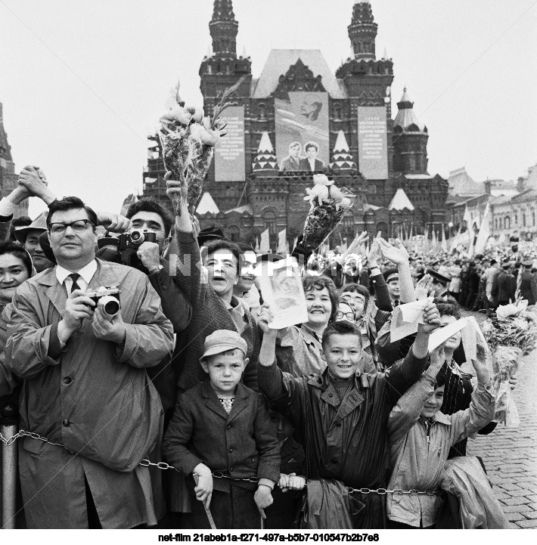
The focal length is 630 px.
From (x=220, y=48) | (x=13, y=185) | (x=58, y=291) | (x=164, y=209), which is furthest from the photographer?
(x=220, y=48)

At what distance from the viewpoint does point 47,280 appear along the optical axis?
2686 millimetres

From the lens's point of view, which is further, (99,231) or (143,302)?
(99,231)

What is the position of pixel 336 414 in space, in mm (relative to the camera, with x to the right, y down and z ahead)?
(304, 638, 2842)

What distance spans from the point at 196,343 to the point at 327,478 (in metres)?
0.88

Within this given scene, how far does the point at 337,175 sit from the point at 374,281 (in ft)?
142

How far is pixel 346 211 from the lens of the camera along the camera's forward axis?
13.5ft

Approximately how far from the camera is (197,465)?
2729 mm

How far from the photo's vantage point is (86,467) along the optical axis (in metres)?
2.57

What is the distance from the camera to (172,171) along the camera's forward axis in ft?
10.2

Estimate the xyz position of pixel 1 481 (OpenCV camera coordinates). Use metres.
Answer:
(-1.13, 0.89, 2.69)

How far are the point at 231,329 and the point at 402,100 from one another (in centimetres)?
5855

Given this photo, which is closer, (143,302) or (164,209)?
(143,302)

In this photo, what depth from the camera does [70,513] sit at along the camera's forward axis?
2.56 metres

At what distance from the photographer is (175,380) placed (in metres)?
3.05

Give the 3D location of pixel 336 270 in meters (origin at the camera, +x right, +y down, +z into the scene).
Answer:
(2.01, -0.07, 18.61)

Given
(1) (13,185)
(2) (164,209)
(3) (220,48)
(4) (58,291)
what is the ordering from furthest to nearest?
(3) (220,48) → (1) (13,185) → (2) (164,209) → (4) (58,291)

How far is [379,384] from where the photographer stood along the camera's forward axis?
9.56ft

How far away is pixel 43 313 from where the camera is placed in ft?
8.68

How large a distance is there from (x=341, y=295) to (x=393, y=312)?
5.84 feet

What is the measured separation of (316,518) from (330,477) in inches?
7.2

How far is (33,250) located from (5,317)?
135 cm

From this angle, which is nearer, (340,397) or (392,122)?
(340,397)
